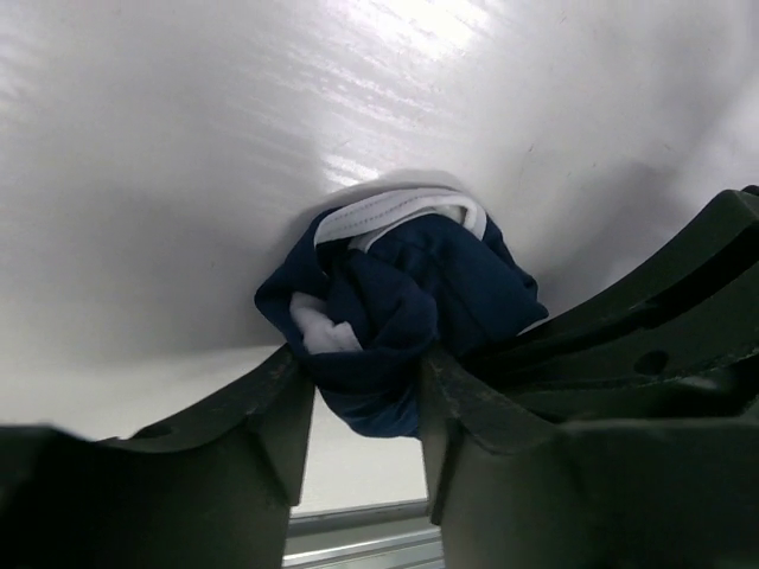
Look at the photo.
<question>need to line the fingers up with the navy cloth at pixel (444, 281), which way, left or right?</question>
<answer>right</answer>
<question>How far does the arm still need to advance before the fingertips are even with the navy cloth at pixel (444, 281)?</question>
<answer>1.6 cm</answer>
